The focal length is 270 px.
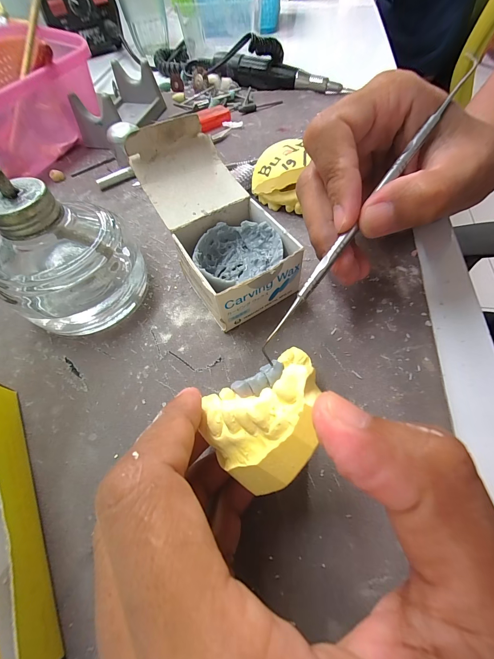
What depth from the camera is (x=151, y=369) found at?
150 mm

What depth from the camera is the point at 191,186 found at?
0.163 metres

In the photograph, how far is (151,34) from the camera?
39.3cm

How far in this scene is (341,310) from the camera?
16.1 centimetres

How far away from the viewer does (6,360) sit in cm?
15.9

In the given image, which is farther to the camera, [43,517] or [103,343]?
[103,343]

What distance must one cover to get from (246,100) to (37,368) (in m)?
0.343

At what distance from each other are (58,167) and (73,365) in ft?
0.749

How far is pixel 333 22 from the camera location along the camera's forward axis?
1.614 ft

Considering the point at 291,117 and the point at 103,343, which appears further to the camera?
the point at 291,117

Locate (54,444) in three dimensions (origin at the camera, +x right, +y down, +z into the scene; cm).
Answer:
(-9.3, 5.6, 13.3)

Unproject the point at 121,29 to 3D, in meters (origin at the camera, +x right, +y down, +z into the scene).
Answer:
(-0.186, -0.448, 0.407)

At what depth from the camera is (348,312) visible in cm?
16.0

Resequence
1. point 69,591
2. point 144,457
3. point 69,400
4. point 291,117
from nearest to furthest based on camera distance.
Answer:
point 144,457 → point 69,591 → point 69,400 → point 291,117

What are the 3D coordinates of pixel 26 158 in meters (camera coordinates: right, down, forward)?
(-0.210, -0.163, 0.260)

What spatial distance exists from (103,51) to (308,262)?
538 millimetres

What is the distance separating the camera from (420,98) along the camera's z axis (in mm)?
121

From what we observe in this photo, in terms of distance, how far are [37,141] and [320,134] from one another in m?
0.306

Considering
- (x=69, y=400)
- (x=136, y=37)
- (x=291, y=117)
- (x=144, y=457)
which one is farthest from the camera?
(x=136, y=37)

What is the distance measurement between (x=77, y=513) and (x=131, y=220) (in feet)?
0.635

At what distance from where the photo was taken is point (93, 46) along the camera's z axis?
0.425m

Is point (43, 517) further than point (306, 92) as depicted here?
No

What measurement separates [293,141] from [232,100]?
0.545 ft
